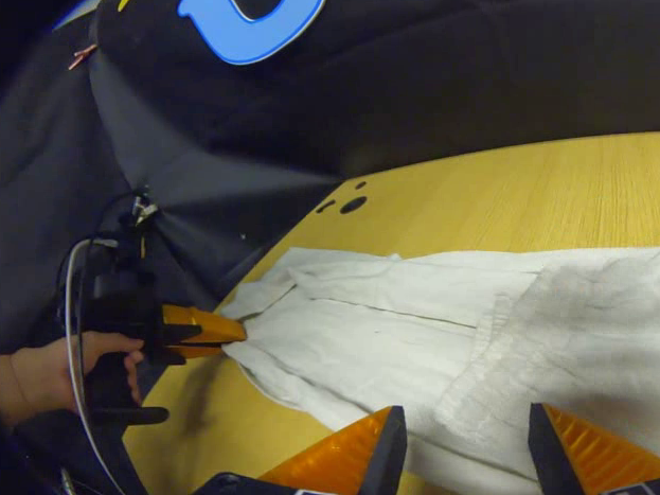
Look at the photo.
Find the real distance, not the image one, between point <316, 259> and point <583, 241>.
Answer: 359 millimetres
Point <654, 121> to point <335, 106>, how far?
Answer: 512 millimetres
camera to point <583, 241> distance pls
Answer: 245 millimetres
Between point <335, 106> and point <654, 121>, what's closest to the camera?
Answer: point <654, 121>
